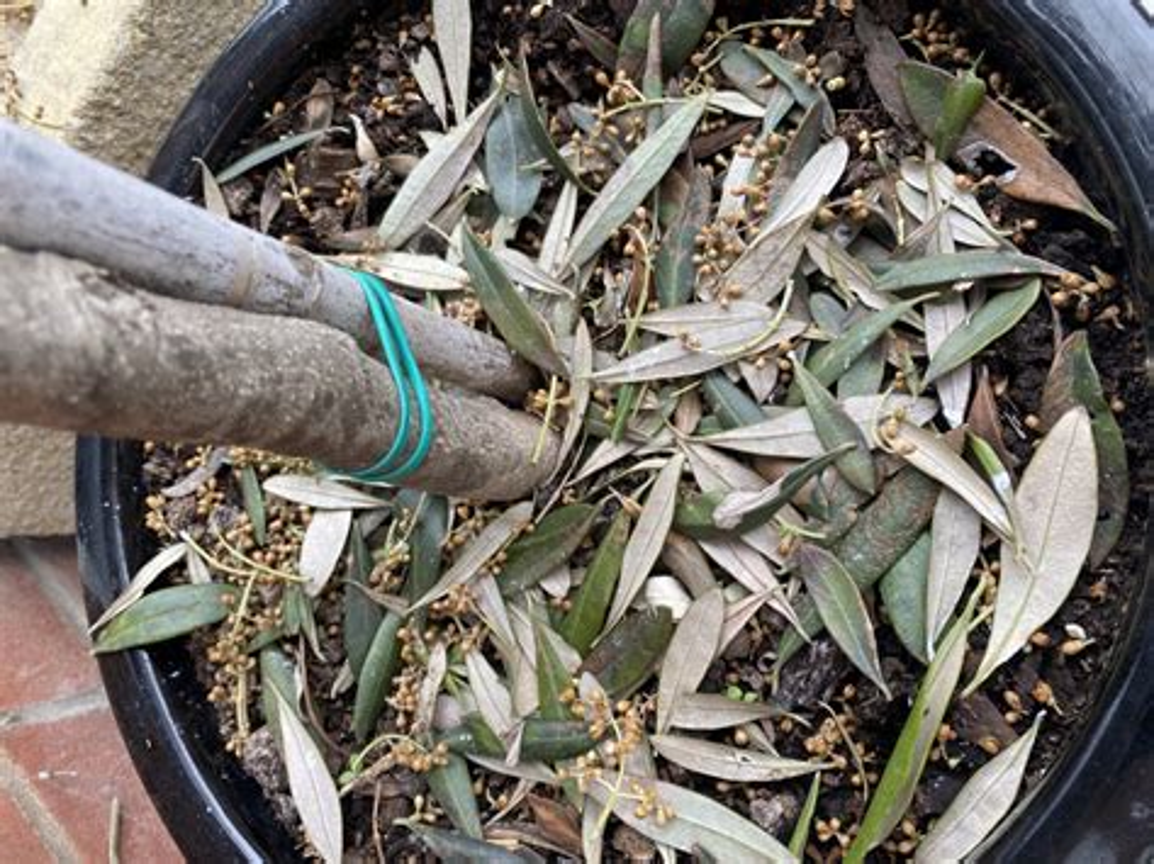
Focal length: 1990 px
depth to the dried olive leaf seen at (1045, 539): 489 mm
camera depth of the spot at pixel (110, 346): 373 mm
larger camera distance the spot at pixel (378, 254) or the teal plastic tie seen at (402, 385): the spot at pixel (378, 254)
the spot at pixel (668, 702) camera range: 528 mm
distance camera to the spot at pixel (794, 731): 521 mm
